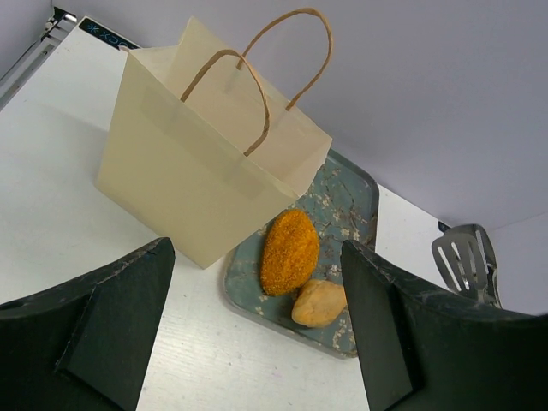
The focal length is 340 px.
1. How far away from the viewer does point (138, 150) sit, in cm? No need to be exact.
40
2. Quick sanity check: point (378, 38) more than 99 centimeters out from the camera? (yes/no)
no
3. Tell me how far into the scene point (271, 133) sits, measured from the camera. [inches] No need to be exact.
17
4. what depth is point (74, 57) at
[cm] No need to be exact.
58
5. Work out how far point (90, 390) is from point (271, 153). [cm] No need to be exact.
39
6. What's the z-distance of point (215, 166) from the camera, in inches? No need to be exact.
14
